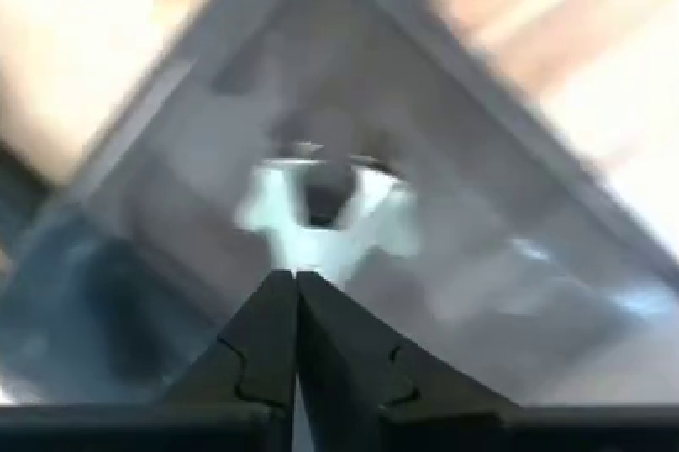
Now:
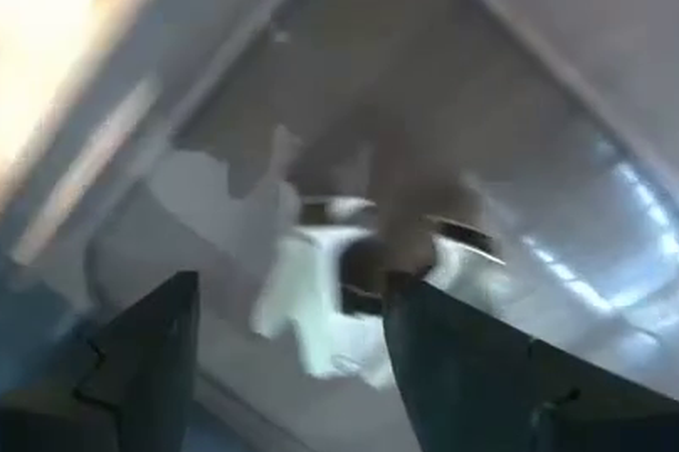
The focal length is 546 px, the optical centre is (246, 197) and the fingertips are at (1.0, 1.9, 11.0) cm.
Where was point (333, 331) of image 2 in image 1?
[298, 236]
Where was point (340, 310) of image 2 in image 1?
[300, 222]
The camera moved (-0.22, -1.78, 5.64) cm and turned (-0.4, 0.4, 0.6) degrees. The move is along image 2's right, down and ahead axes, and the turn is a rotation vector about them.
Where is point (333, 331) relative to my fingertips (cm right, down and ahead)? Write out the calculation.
Match in image 1: (298, 236)
Lens distortion: small
Corrected for the turn = (298, 236) rotated by (0.4, -0.4, -0.6) degrees = (295, 232)
Disparity in y = 232 - 331 = -99 px
Pixels from centre = 232 - 197 = 35 px
Depth = (focal length * move down - pixels from centre * move ahead) / disparity = (546 * (-1.78) - 35 * 5.64) / (-99) = (-971.88 - 197.4) / (-99) = -1169.28 / (-99) = 11.8 cm
Right of the camera = (x - centre x) * depth / focal length = (333 - 246) * 11.8 / 546 = 1.9 cm
Down from the camera = (y - centre y) * depth / focal length = (331 - 197) * 11.8 / 546 = 2.9 cm
Offset = (right, down, depth) - fingertips = (1.9, 2.9, 11.8) - (1.0, 1.9, 11.0) = (0.9, 1.0, 0.8) cm
Would the fingertips close on that exact spot? maybe
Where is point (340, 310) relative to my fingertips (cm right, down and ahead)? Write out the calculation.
Match in image 1: (300, 222)
Lens distortion: small
Corrected for the turn = (300, 222) rotated by (0.4, -0.4, -0.6) degrees = (296, 218)
Disparity in y = 218 - 310 = -92 px
Pixels from centre = 218 - 197 = 21 px
Depth = (focal length * move down - pixels from centre * move ahead) / disparity = (546 * (-1.78) - 21 * 5.64) / (-92) = (-971.88 - 118.44) / (-92) = -1090.32 / (-92) = 11.9 cm
Right of the camera = (x - centre x) * depth / focal length = (340 - 246) * 11.9 / 546 = 2.0 cm
Down from the camera = (y - centre y) * depth / focal length = (310 - 197) * 11.9 / 546 = 2.5 cm
Offset = (right, down, depth) - fingertips = (2.0, 2.5, 11.9) - (1.0, 1.9, 11.0) = (1.0, 0.6, 0.9) cm
Would the fingertips close on that exact spot? maybe
